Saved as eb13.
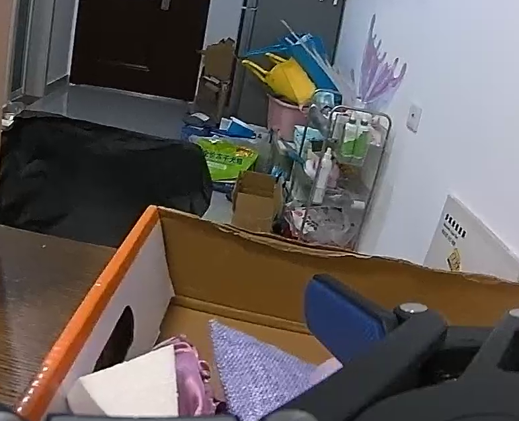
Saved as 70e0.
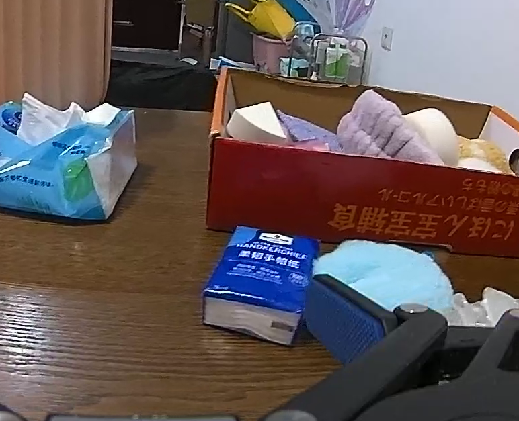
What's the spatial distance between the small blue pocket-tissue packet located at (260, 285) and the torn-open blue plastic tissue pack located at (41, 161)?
Around 0.179 m, point to point.
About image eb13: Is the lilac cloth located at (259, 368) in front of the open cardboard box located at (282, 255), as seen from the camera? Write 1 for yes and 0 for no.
1
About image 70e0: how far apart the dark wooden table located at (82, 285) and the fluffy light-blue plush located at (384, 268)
Straight line: 0.174 m.
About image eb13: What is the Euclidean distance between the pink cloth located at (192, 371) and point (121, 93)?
Best guess: 4.556 m.
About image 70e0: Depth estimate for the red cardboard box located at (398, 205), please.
It's roughly 0.351 m from the lens.
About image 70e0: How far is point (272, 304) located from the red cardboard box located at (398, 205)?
0.142 m or so.
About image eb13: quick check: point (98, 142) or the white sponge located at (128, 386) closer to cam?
Should be the white sponge located at (128, 386).
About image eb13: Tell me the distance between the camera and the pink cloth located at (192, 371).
Approximately 0.206 m.
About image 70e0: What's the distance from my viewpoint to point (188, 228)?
0.359 m.
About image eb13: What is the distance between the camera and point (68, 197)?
It's about 1.005 m away.
